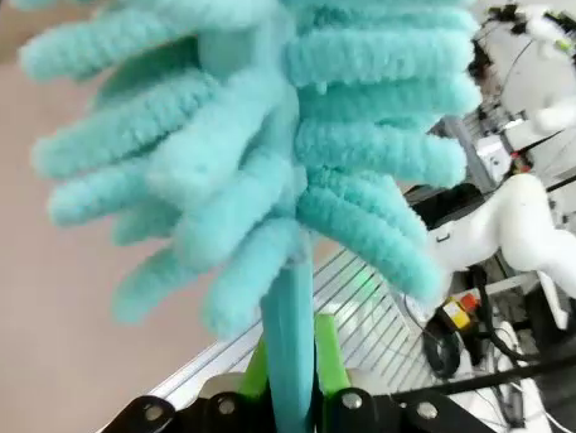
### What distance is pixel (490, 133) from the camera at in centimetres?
216.0 cm

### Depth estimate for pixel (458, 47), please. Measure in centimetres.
7.7 cm

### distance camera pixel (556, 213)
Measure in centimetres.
247.8 cm

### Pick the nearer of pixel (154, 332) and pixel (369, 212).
Pixel (369, 212)

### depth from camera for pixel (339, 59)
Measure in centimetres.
8.0 cm

